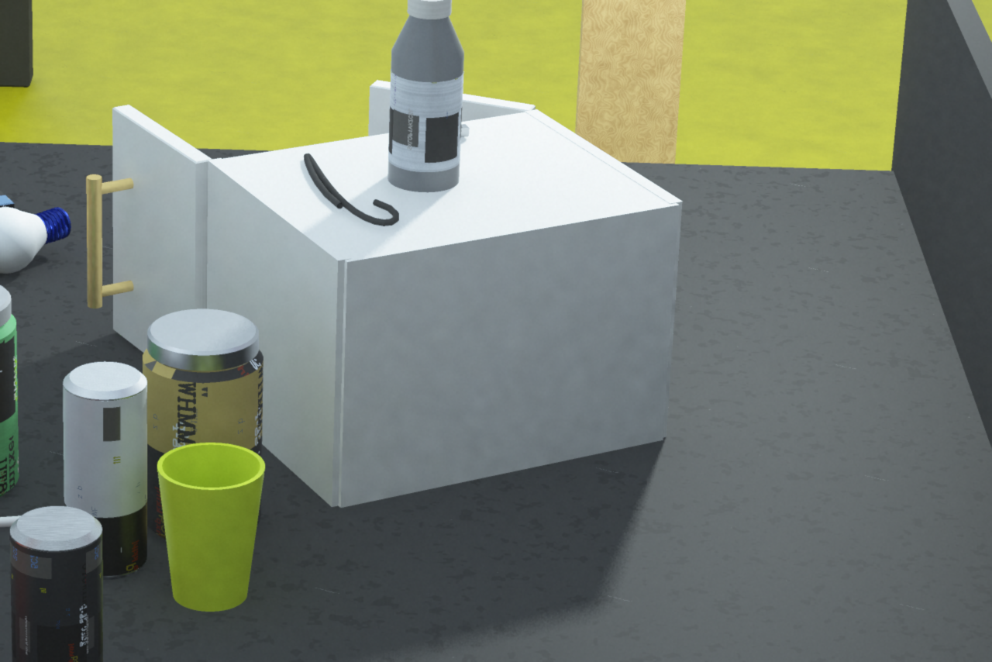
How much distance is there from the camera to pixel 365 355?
88.72 inches

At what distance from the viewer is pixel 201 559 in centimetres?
212.9

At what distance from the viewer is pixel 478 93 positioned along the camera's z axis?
5.032 m

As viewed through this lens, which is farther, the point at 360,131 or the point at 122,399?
the point at 360,131

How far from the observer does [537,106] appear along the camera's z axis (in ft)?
16.371

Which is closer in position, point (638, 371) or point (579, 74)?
point (638, 371)

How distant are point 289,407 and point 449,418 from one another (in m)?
0.111

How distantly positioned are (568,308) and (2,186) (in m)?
0.675

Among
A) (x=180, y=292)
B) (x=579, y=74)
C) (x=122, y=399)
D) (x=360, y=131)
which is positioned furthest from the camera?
(x=360, y=131)

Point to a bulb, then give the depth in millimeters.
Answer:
(29, 235), 2618 millimeters

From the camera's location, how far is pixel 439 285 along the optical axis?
2.262 metres

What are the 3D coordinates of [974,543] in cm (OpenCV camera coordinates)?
(32.3, 14.3, 228.2)

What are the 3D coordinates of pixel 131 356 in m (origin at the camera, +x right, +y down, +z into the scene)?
(-0.270, 0.019, 2.503)

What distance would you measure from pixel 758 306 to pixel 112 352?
50.7cm

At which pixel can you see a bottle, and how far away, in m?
(425, 101), 2.312 m

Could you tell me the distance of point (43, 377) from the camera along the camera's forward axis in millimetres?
2463

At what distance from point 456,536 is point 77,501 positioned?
262 millimetres

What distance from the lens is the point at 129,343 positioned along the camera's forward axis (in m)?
2.525

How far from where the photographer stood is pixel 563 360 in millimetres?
2338
